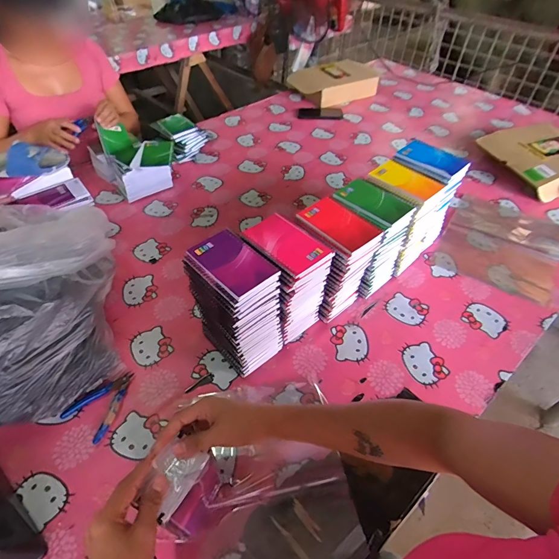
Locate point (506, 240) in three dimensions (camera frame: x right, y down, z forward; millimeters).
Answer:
(616, -105, 973)

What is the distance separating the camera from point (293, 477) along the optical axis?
0.559 m

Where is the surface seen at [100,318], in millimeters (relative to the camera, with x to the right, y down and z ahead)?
(-346, 75, 695)

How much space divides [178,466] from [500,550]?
0.338 m

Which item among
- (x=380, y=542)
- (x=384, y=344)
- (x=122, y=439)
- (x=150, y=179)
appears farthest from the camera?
(x=150, y=179)

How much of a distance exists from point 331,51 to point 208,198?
181.7 cm

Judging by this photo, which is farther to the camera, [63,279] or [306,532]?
[63,279]

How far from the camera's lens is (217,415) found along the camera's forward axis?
45.7cm

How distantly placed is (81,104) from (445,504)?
1447 millimetres

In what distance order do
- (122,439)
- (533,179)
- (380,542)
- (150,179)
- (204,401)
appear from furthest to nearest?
(533,179), (150,179), (122,439), (380,542), (204,401)

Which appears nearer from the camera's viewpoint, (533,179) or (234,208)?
(234,208)

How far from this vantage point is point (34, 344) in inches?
22.00

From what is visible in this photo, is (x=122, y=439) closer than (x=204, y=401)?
No

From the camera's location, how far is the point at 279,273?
54.6 cm

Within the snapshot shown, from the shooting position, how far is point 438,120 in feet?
4.802

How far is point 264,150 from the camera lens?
4.027 feet

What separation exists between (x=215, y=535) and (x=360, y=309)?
48.4 centimetres

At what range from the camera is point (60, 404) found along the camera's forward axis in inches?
23.65

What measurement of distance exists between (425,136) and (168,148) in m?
1.034

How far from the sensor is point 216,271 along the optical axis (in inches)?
21.16

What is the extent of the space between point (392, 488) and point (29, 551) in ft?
1.622

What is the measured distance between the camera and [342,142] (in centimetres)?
127.6

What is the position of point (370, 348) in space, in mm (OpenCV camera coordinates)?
(180, 136, 712)
